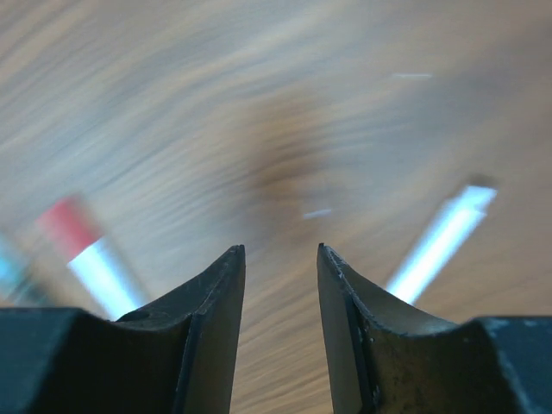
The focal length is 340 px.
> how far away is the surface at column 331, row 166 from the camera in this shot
about 19.0 centimetres
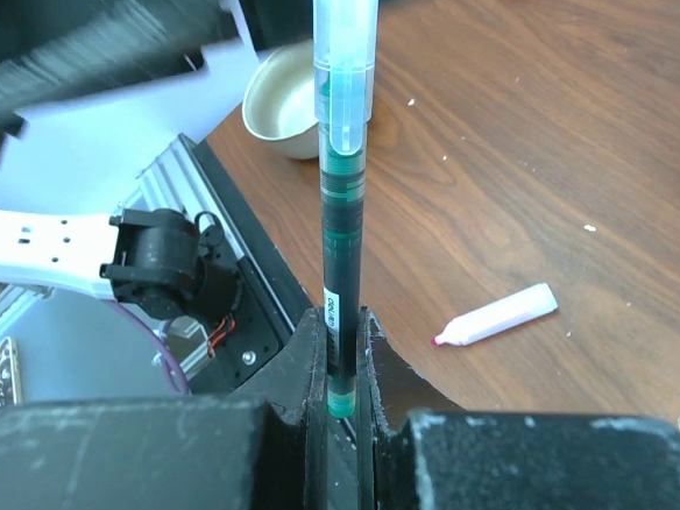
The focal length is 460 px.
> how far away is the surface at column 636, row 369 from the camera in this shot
about 31.1 centimetres
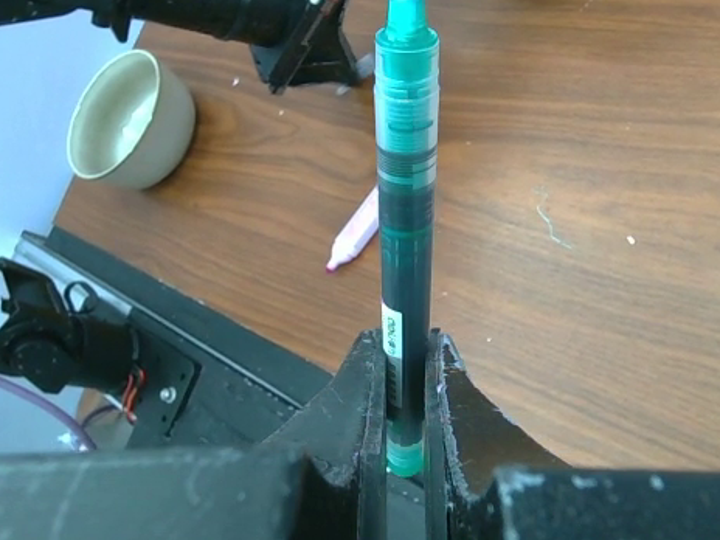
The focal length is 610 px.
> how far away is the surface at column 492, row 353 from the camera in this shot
about 40.0 centimetres
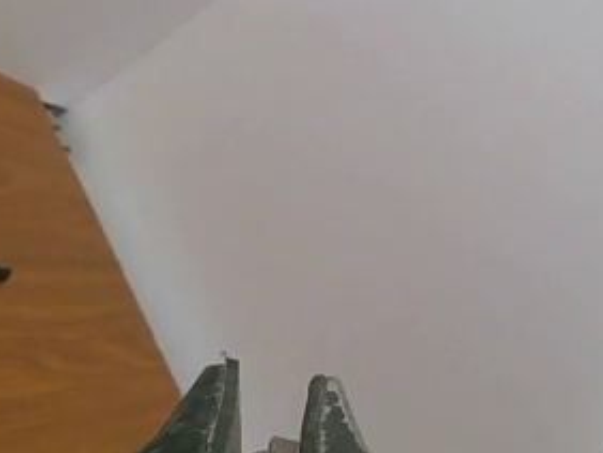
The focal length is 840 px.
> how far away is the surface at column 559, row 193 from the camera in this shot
about 77.4 centimetres
